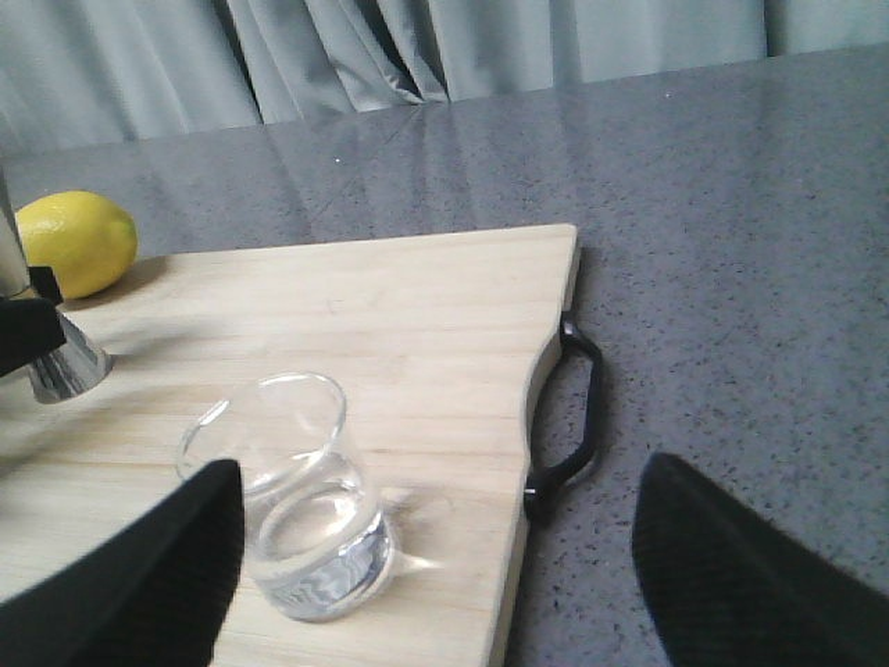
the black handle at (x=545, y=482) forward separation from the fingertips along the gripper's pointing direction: 0.100 m
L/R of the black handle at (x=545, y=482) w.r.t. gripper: right
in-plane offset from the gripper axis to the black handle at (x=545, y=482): 0.034 m right; 0.064 m down
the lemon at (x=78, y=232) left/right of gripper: left
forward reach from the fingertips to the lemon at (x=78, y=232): 0.302 m
